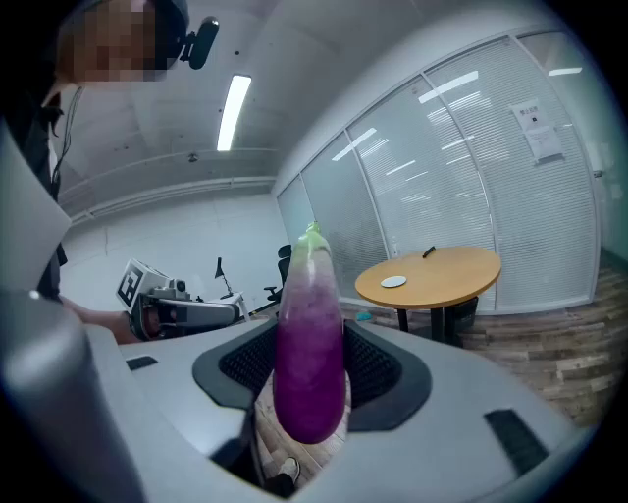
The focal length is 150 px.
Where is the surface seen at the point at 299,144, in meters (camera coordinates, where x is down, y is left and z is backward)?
(-1.814, 0.247, -2.247)

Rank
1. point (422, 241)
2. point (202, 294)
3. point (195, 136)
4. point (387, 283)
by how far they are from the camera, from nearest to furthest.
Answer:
1. point (387, 283)
2. point (422, 241)
3. point (195, 136)
4. point (202, 294)

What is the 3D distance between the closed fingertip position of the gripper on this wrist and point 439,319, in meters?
1.05

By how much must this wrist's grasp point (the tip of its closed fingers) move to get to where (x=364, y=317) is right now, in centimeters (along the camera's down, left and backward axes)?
(81.2, -64.8, -162.4)

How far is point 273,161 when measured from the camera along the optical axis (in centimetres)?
304.0

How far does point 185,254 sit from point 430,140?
4.03 m

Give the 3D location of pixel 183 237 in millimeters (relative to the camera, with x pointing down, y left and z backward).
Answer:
(-251, 2622, -2418)

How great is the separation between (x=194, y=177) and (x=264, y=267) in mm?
2441

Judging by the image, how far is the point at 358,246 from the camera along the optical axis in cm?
196.0

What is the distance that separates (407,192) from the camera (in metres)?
1.28

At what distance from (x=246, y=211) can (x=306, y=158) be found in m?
1.78

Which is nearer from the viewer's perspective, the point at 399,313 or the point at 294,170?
the point at 399,313

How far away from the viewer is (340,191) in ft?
6.39

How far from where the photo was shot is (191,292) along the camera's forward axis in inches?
93.38

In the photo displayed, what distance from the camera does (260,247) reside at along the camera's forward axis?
125.41 inches

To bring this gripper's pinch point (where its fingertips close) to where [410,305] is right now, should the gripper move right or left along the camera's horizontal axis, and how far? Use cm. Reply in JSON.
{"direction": "right", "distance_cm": 42.7}

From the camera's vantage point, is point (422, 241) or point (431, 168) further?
point (422, 241)

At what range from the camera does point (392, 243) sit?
5.153ft

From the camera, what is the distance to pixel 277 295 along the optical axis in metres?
2.29

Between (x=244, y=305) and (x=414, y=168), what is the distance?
2.48 m

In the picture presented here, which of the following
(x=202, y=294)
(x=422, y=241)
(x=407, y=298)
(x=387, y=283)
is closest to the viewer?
(x=407, y=298)

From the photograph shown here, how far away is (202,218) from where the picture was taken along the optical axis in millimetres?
2636

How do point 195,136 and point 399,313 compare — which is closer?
point 399,313

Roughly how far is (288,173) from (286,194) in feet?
1.53

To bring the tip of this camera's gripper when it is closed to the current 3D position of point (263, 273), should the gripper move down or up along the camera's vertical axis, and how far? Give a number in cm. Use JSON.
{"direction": "down", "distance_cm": 47.5}

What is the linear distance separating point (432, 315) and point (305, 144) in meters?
2.72

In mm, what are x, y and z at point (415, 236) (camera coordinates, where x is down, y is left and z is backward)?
(-137, -1035, -1336)
